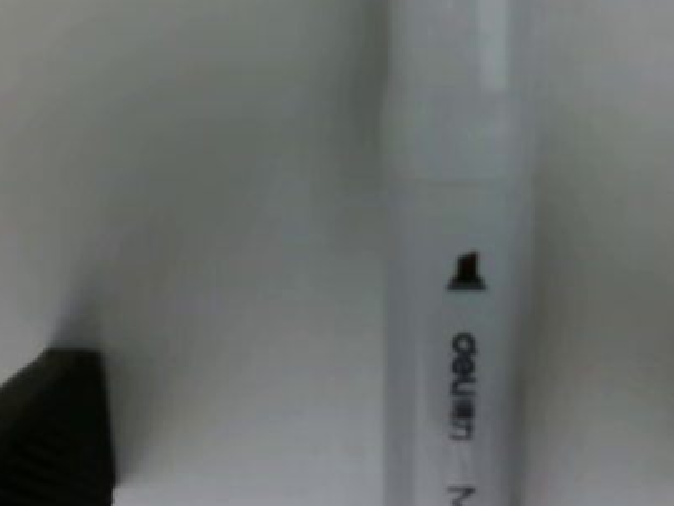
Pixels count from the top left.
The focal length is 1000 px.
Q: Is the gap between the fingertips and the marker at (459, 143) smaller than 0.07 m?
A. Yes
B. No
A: A.
